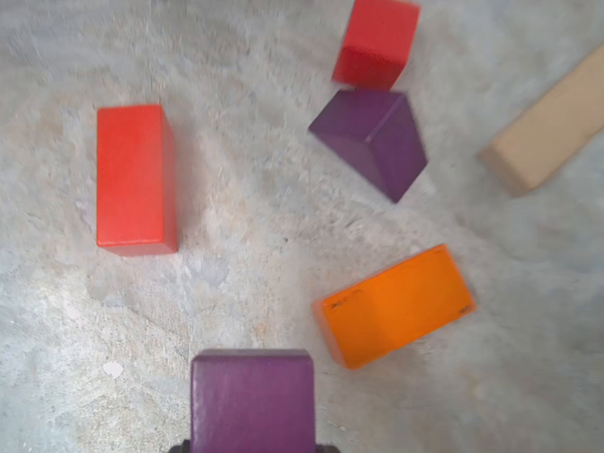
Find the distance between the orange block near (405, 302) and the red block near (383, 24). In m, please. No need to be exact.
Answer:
About 0.12 meters.
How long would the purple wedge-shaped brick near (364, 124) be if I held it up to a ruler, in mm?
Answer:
around 56 millimeters
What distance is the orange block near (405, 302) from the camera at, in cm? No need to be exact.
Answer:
Roughly 16 centimeters.
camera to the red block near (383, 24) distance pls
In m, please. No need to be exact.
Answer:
Estimated at 0.17 meters.
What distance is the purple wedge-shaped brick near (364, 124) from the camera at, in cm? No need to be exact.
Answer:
17 centimeters from the camera.
